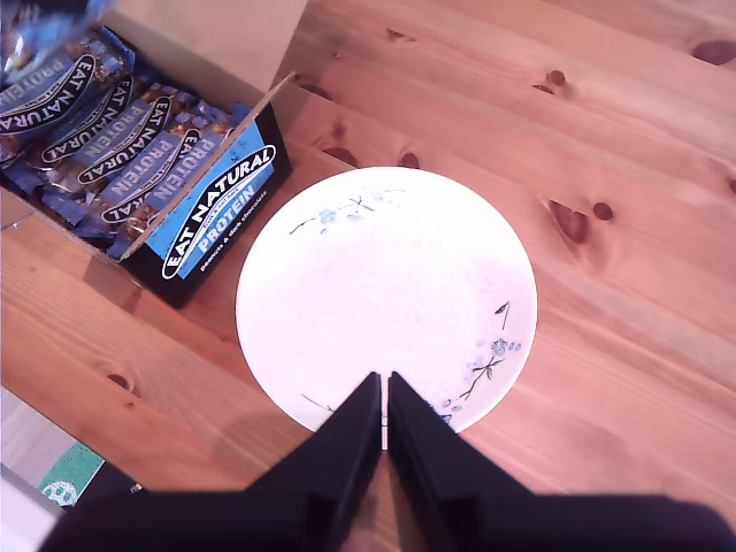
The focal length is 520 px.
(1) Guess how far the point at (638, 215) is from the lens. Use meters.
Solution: 0.389 m.
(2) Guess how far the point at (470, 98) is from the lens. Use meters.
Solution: 0.437 m.
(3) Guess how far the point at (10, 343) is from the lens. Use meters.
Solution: 0.373 m.
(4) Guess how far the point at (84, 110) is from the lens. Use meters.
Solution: 0.398 m.
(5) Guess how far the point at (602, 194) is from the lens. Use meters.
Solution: 0.397 m.
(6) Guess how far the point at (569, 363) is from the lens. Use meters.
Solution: 0.349 m.
